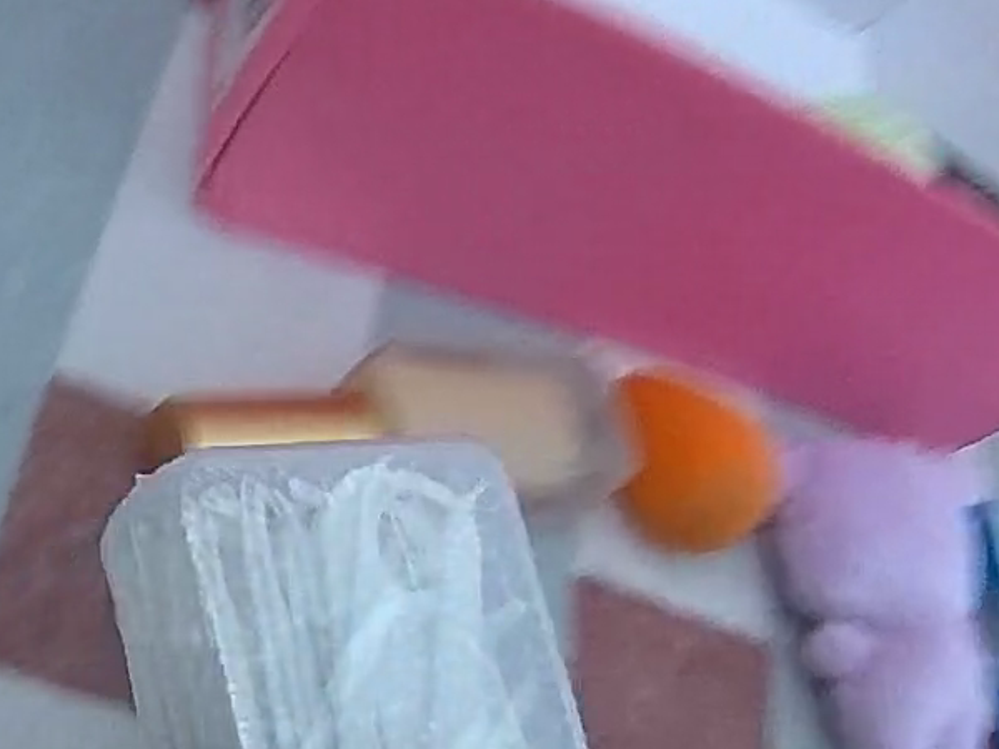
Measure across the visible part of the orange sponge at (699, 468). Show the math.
Actual span: about 4.3 cm
Endpoints: (697, 383), (702, 549)
Span in the image = sqrt((702 - 697)^2 + (549 - 383)^2) = 166 px
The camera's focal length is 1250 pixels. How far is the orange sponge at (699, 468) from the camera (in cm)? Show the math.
Distance from the camera = focal length * actual span / span in the image = 1250 * 4.3 / 166 = 32.4 cm
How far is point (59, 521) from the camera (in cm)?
25.0
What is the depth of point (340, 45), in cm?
24.6
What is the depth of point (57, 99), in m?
0.297
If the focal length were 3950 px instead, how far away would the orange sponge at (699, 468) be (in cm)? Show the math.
Distance from the camera = focal length * actual span / span in the image = 3950 * 4.3 / 166 = 102.3 cm
